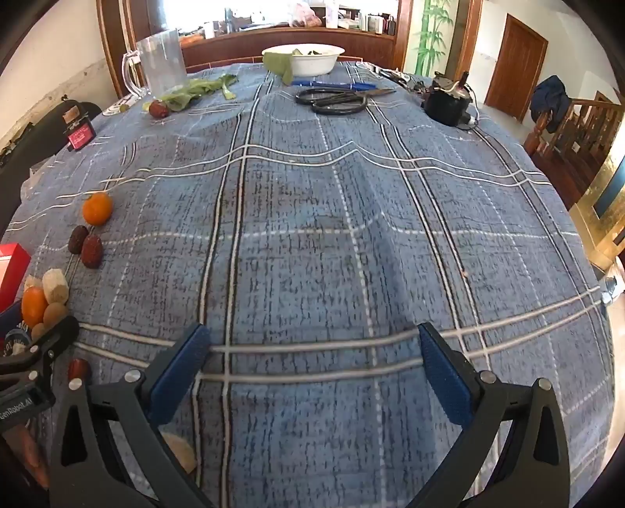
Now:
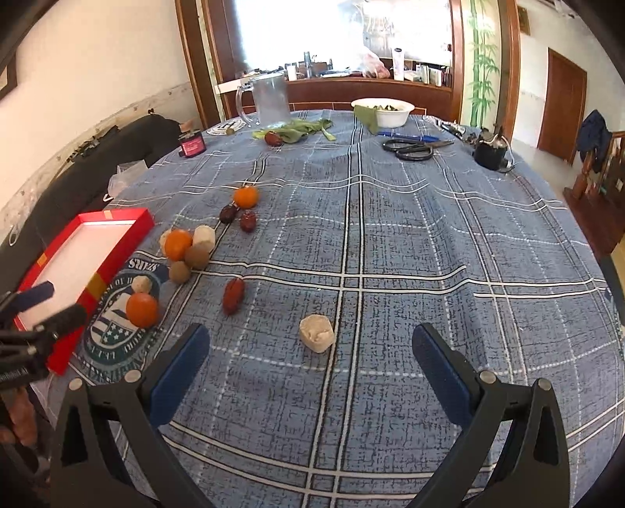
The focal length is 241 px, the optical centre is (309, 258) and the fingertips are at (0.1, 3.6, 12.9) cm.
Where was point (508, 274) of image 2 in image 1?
[488, 307]
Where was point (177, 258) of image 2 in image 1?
[36, 322]
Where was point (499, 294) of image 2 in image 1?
[474, 350]
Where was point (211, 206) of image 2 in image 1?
[72, 226]
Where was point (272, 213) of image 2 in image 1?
[123, 230]
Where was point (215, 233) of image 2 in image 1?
[65, 274]
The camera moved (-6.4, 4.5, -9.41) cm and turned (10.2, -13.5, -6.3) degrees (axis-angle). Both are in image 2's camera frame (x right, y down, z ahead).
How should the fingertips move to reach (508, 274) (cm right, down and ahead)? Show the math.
Match in image 1: (488, 307)
Lens distortion: too large to triangulate
Depth ≈ 17.3 cm
Right of the camera ≈ 19.1 cm
Down from the camera ≈ 1.6 cm
Offset = (right, down, depth) − fingertips = (19.1, 1.6, 17.3) − (0.1, 3.6, 12.9) = (19.0, -2.0, 4.4) cm
Between the fingers? no
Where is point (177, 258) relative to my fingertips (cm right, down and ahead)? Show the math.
Match in image 1: (36, 322)
Lens distortion: too large to triangulate
Depth ≈ 22.1 cm
Right of the camera ≈ -13.6 cm
Down from the camera ≈ 0.0 cm
Offset = (right, down, depth) − fingertips = (-13.6, 0.0, 22.1) − (0.1, 3.6, 12.9) = (-13.7, -3.6, 9.2) cm
Between the fingers? no
